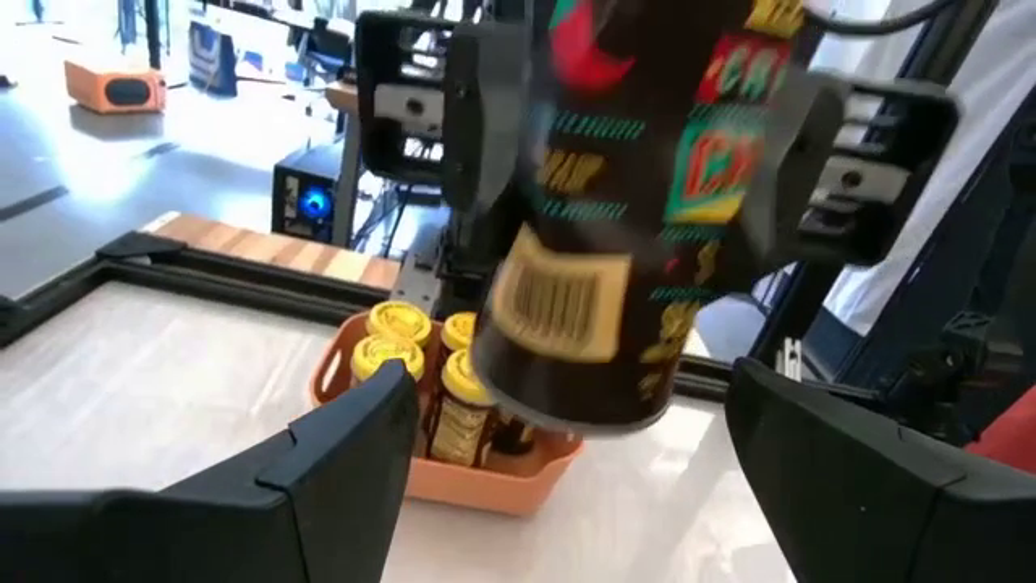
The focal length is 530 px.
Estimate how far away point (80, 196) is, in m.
2.282
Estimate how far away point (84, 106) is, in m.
3.242
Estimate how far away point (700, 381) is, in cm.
63.9
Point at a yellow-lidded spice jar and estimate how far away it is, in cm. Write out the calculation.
Location: (462, 420)
Opposite edges: (436, 401), (493, 413)
Apparent span = sqrt((493 - 436)^2 + (413 - 401)^2) = 58 px
Physical span ≈ 4.2 cm
Distance from the camera = focal length * physical span / apparent span = 530 * 4.2 / 58 = 38.4 cm
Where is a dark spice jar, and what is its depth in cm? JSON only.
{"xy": [641, 144], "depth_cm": 9.0}
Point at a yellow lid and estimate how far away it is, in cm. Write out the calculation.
Location: (397, 318)
Opposite edges: (370, 313), (431, 328)
Apparent span = sqrt((431 - 370)^2 + (328 - 313)^2) = 63 px
Physical span ≈ 4.9 cm
Distance from the camera = focal length * physical span / apparent span = 530 * 4.9 / 63 = 41.2 cm
